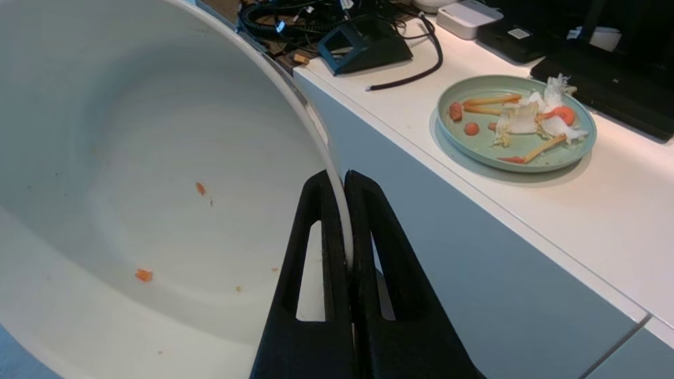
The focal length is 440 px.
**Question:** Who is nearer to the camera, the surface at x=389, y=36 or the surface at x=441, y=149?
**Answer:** The surface at x=441, y=149

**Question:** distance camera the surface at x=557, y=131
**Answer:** Around 0.589m

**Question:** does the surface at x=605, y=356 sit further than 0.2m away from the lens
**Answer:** Yes

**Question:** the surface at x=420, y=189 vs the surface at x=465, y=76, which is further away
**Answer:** The surface at x=465, y=76

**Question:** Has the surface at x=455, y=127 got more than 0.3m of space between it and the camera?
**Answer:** Yes

